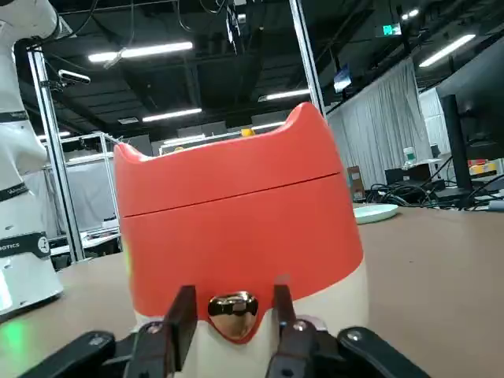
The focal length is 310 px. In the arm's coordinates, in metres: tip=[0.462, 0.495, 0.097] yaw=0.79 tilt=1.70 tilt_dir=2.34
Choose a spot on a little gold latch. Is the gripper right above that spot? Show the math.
Little gold latch: pixel (234, 309)
Where the gripper would land: (236, 297)
Offset right in the picture ≈ -0.001 m
Offset up in the picture ≈ -0.006 m
Picture right, in the arm's axes = (cos(yaw), sin(yaw)) = (cos(0.79), sin(0.79)) = (0.704, 0.710)
Picture up, in the arm's axes = (-sin(yaw), cos(yaw)) = (-0.710, 0.704)
Move = offset right × picture right + offset up × picture up = -0.001 × (0.704, 0.710) + (-0.006) × (-0.710, 0.704) = (0.004, -0.005) m
New position = tip + move = (0.462, 0.495) + (0.004, -0.005) = (0.466, 0.490) m
Length of the move = √(0.004² + (-0.005)²) = 0.006 m
Lined up (within 0.02 m)? 0.006 < 0.02, so yes
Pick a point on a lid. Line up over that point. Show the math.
Lid: pixel (224, 164)
Where the gripper would land: (236, 297)
Offset right in the picture ≈ 0.007 m (measured parallel to the ground, though from here the point appears left of the landing spot)
Offset up in the picture ≈ 0.001 m
Picture right, in the arm's axes = (cos(yaw), sin(yaw)) = (cos(0.79), sin(0.79)) = (0.704, 0.710)
Picture up, in the arm's axes = (-sin(yaw), cos(yaw)) = (-0.710, 0.704)
Move = offset right × picture right + offset up × picture up = 0.007 × (0.704, 0.710) + 0.001 × (-0.710, 0.704) = (0.004, 0.006) m
New position = tip + move = (0.462, 0.495) + (0.004, 0.006) = (0.466, 0.501) m
Length of the move = √(0.004² + 0.006²) = 0.007 m
Lined up before the move (within 0.02 m)? 0.007 < 0.02, so yes
